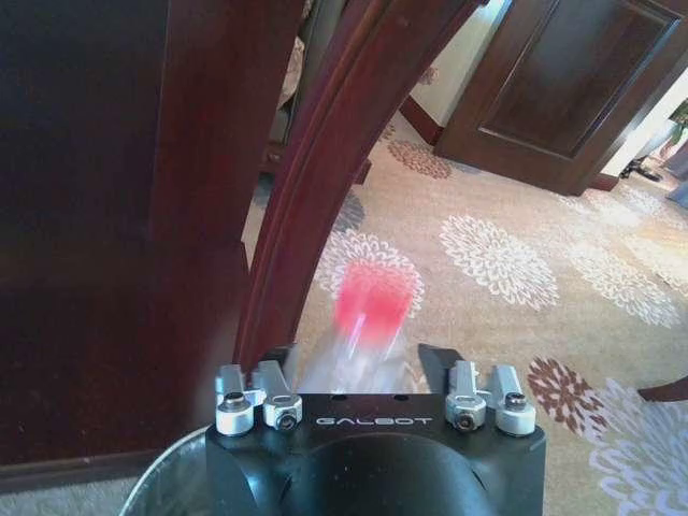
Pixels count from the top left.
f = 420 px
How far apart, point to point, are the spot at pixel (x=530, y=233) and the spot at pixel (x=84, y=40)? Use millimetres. 1534 mm
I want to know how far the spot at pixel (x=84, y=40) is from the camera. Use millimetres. 570 mm
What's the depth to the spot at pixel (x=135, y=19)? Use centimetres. 56.8 cm
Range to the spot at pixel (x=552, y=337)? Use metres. 1.177 m
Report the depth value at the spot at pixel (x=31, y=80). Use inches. 23.0 in
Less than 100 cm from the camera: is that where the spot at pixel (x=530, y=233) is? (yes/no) no
